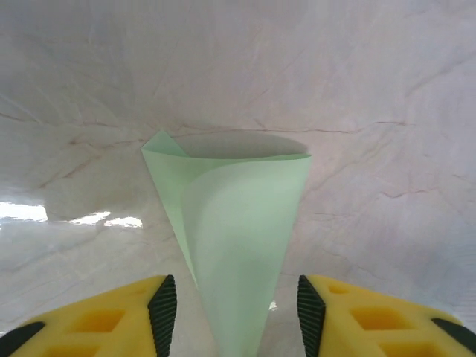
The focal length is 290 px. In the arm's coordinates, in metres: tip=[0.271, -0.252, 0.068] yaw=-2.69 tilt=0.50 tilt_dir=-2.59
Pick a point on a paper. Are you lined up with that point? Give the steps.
Paper: at (232, 208)
Where the gripper would land: (185, 222)
Error right in the image ≈ 0.023 m
Error up in the image ≈ 0.002 m
Image right, in the arm's axes = (cos(yaw), sin(yaw)) = (cos(-2.69), sin(-2.69)) = (-0.900, -0.436)
Image up, in the arm's axes = (-sin(yaw), cos(yaw)) = (0.436, -0.900)
Move = error right × image right + error up × image up = 0.023 × (-0.900, -0.436) + 0.002 × (0.436, -0.900) = (-0.020, -0.012) m
Target = tip + move = (0.271, -0.252) + (-0.020, -0.012) = (0.251, -0.264) m
Distance to move = √((-0.020)² + (-0.012)²) = 0.023 m
Lined up (within 0.02 m)? 0.023 ≥ 0.02, so no
